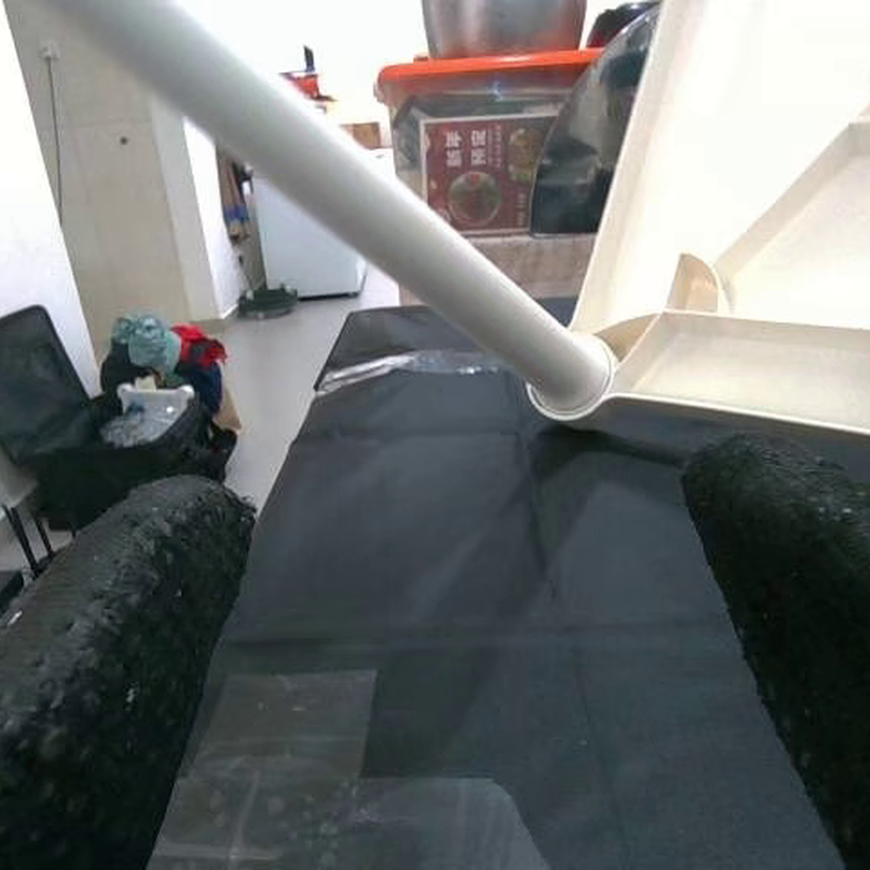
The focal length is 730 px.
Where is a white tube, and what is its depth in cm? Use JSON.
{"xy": [254, 113], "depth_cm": 26.5}
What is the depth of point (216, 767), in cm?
22.8
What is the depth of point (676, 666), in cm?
25.7
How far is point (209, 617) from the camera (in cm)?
8.4
